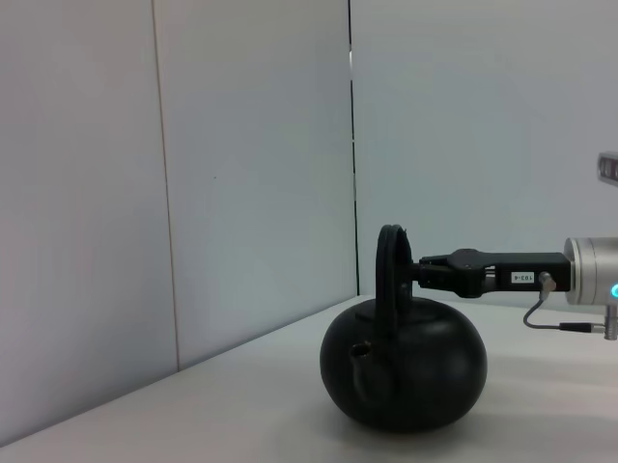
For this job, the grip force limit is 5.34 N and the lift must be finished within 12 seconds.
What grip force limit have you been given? 5.34 N
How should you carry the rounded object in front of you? Hold it firmly by its top handle and keep it upright so nothing spills from the spout.
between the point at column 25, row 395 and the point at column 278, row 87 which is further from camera point at column 278, row 87
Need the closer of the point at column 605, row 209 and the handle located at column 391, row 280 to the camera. handle located at column 391, row 280
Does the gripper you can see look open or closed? It looks closed
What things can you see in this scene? Black kettle, robot arm with gripper, cable, white table, white panels
